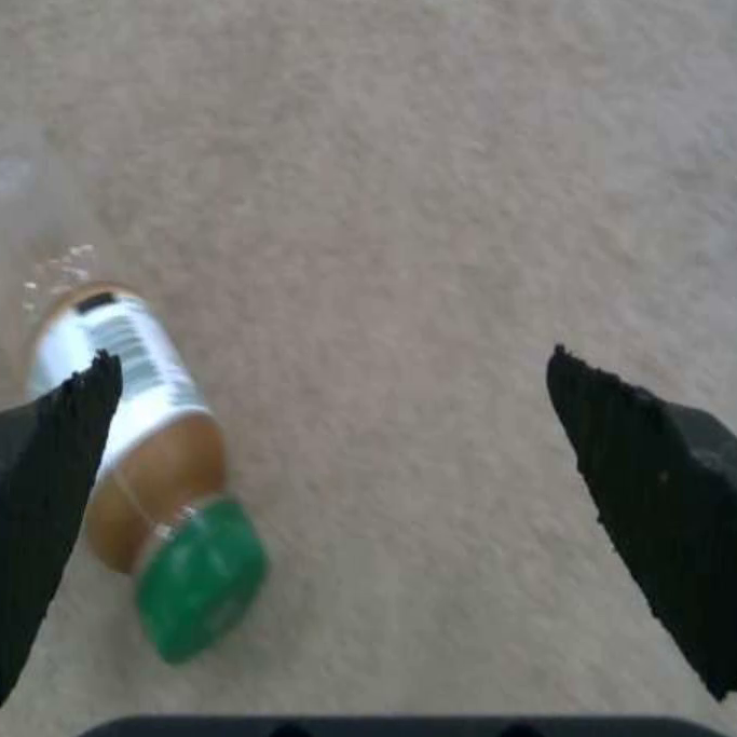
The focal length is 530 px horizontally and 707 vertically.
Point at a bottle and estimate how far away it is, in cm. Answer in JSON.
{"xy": [166, 523], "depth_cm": 15.6}
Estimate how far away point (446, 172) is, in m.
0.27
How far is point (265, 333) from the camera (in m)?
0.23
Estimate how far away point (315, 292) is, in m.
0.24
